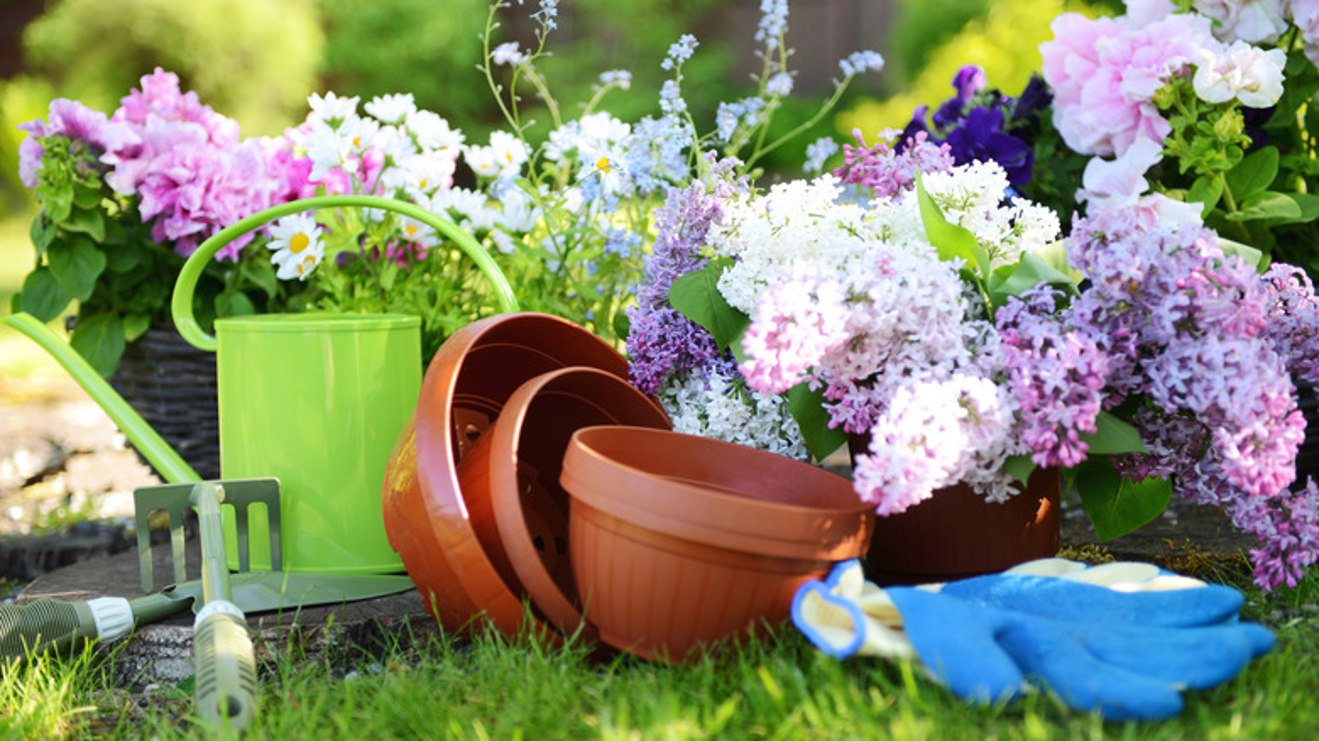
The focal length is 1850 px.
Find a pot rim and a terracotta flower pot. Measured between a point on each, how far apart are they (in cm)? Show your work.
Pot rim: at (447, 484), depth ~ 95.4 cm
Terracotta flower pot: at (450, 439), depth ~ 96.4 cm
Gap in the image plane ~ 2.3 cm
Depth gap = 96.4 - 95.4 = 1.0 cm
Total distance = sqrt(gap in the image plane**2 + depth gap**2) = sqrt(2.3**2 + 1.0**2) = 2.5 cm
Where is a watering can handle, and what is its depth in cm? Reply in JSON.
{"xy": [306, 205], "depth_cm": 110.6}
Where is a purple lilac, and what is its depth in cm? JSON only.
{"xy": [1204, 373], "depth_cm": 90.4}
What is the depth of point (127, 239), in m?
1.35
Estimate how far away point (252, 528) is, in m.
1.13
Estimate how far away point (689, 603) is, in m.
0.90
